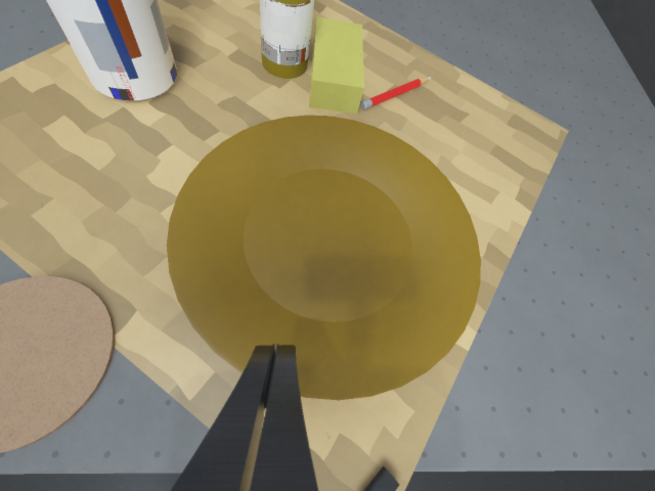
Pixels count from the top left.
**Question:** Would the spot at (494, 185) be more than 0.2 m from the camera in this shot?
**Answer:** yes

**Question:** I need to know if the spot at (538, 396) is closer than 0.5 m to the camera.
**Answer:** yes

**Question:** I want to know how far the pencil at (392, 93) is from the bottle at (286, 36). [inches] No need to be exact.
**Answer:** 5 in

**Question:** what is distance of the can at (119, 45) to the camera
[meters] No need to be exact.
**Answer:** 0.25 m

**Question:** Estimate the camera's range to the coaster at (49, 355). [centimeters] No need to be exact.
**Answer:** 20 cm

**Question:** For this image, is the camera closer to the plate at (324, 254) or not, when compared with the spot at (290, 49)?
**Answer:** yes

